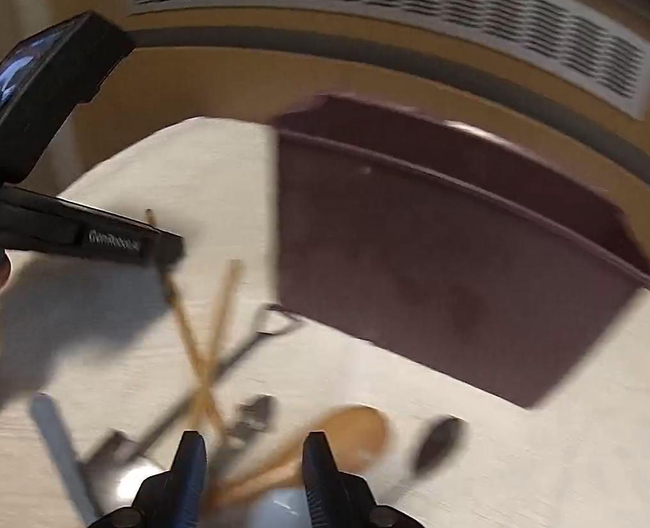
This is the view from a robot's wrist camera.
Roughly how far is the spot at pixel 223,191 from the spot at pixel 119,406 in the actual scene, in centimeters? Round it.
20 cm.
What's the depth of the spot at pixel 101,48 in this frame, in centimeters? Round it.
13 cm.
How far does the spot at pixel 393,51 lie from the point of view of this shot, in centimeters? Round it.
34 cm.
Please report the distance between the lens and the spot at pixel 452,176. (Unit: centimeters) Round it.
21 cm.
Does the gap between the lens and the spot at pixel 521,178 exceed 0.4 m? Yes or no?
No.
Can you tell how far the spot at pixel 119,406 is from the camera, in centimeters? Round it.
16 cm.
